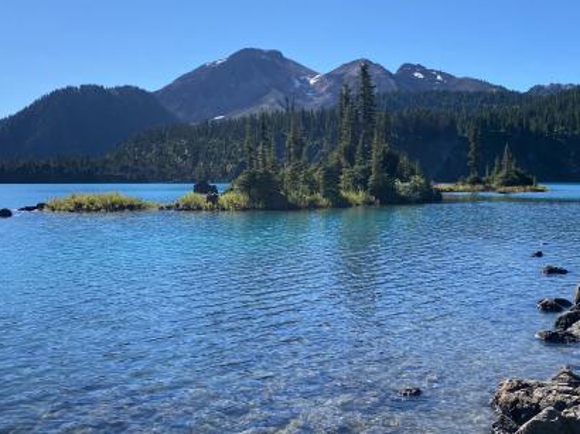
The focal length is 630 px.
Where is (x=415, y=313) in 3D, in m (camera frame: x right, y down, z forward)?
(6.26, 4.84, 32.20)

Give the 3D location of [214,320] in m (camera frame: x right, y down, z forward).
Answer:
(-3.64, 4.96, 30.29)

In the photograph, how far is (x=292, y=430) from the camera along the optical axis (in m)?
17.6

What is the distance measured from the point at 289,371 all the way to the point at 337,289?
16143 mm

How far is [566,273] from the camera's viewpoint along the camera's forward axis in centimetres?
4591

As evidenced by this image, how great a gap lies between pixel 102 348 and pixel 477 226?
6312cm

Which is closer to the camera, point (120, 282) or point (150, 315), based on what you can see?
point (150, 315)

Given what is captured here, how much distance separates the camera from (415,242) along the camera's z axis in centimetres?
6237

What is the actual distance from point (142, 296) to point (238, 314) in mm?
7332

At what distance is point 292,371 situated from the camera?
22760 millimetres

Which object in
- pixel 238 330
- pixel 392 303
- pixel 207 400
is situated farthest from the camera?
pixel 392 303

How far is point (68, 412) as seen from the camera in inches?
728

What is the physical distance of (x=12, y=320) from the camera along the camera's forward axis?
29.8 metres

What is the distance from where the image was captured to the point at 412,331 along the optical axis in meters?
28.6

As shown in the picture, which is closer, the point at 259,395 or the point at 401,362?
the point at 259,395

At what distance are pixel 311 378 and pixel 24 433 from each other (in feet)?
31.0

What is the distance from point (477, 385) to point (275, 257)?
30793 millimetres

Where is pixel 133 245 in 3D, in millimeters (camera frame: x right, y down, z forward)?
(-15078, 2758, 60484)

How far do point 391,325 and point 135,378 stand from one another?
12.7 metres

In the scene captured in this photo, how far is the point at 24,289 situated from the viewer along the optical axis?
125 feet

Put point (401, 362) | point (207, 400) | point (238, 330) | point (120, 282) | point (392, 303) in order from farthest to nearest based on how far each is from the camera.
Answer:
point (120, 282) → point (392, 303) → point (238, 330) → point (401, 362) → point (207, 400)

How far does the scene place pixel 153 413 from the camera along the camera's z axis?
18.6 metres
